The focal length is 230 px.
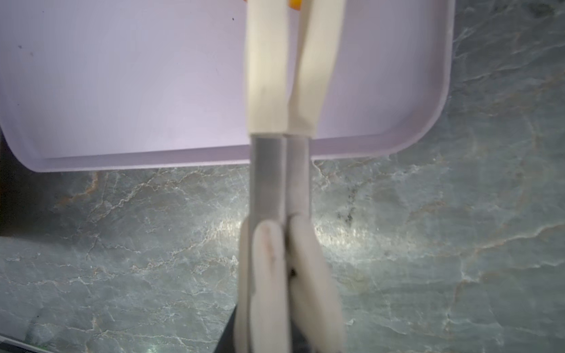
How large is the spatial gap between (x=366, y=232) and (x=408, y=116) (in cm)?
7.9

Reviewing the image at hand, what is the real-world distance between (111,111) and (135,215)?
0.311 ft

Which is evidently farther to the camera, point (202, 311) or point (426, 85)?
point (202, 311)

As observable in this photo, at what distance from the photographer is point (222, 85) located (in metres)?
0.161

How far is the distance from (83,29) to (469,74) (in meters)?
0.276

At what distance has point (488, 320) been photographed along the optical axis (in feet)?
0.543

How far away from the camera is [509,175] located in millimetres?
138

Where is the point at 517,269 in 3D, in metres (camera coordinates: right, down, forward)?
(0.150, 0.055, 0.151)

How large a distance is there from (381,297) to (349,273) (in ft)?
0.097

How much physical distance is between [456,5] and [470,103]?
0.049 metres

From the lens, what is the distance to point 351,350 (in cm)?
20.3

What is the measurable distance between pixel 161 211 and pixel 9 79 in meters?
0.194

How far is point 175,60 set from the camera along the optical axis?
164 mm

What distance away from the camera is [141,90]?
0.587 ft

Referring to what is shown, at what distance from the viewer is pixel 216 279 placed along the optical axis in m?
0.220

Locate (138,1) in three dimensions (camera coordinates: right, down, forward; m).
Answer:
(-0.105, -0.119, 0.159)

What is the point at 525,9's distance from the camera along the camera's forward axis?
4.53 inches

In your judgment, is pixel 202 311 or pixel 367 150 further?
pixel 202 311

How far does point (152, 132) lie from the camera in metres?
0.188

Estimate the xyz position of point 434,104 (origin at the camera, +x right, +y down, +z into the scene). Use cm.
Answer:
(8.2, -3.7, 12.6)

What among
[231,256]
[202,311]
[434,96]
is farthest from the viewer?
[202,311]

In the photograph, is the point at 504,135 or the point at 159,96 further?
the point at 159,96

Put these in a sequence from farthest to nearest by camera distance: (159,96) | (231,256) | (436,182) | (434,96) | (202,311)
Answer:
(202,311) > (231,256) > (159,96) > (436,182) > (434,96)
